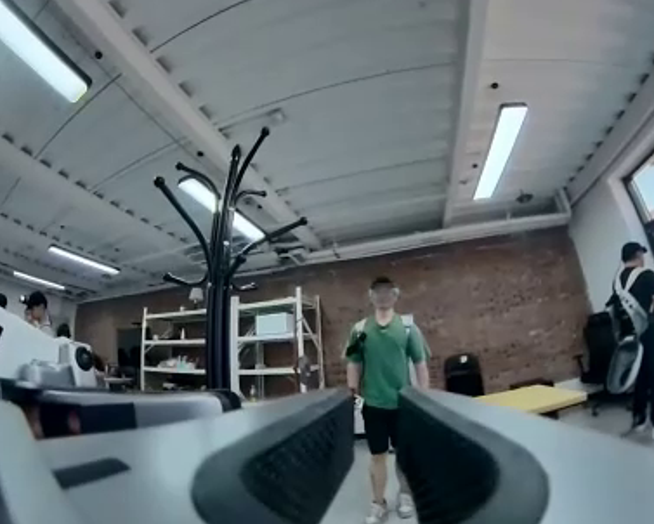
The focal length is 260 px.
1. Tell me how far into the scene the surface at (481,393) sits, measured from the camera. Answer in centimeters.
About 259.5 centimeters.
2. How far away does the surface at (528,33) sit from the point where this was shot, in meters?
Somewhere near 1.036 meters.
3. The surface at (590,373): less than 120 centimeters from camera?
No.
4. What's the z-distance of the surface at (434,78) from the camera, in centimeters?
151.7 centimeters or so.
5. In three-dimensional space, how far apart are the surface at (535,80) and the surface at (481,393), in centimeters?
Approximately 326.1 centimeters.
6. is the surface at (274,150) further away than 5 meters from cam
No.
